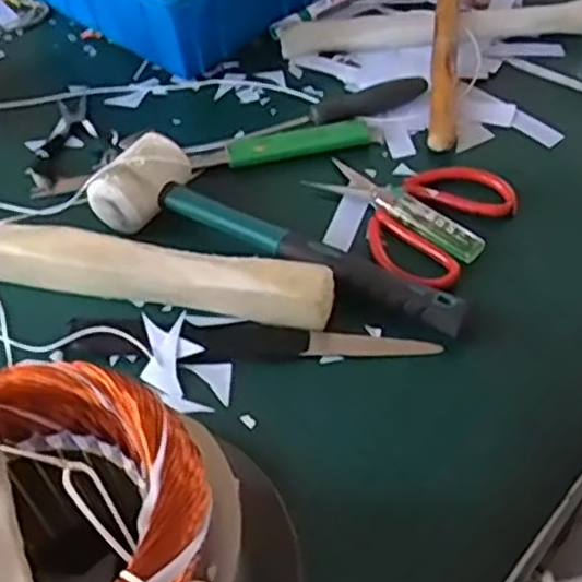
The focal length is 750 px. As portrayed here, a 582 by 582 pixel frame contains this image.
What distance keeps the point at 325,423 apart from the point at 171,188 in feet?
0.716

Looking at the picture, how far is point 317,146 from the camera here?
0.614 meters

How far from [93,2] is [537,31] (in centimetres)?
41.1

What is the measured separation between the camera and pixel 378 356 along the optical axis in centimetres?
48.5

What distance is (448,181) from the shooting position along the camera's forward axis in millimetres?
571

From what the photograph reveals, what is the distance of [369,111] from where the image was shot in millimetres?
646

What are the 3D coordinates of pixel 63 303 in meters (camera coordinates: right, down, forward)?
(-0.154, 0.009, 0.527)

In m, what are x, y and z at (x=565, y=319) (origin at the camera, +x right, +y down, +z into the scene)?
(0.194, 0.020, 0.520)

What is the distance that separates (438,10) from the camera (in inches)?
26.88

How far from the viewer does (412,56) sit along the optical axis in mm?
679

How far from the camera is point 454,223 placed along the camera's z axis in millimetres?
538

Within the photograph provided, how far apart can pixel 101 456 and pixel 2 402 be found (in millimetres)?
45

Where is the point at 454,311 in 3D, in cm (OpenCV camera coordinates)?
(10.6, 1.3, 48.1)

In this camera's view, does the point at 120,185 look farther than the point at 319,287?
Yes

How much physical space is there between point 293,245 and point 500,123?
0.748ft

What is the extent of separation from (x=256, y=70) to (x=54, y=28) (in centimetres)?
20.8

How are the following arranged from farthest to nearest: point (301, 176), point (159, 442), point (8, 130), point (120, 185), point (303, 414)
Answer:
point (8, 130) > point (301, 176) > point (120, 185) > point (303, 414) > point (159, 442)

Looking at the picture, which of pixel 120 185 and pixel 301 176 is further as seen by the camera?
pixel 301 176

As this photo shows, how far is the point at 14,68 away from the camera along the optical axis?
727 mm

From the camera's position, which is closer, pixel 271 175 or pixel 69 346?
pixel 69 346

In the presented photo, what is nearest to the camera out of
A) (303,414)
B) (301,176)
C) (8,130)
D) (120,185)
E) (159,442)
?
(159,442)

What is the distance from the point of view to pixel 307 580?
0.394m

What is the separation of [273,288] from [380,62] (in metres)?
0.303
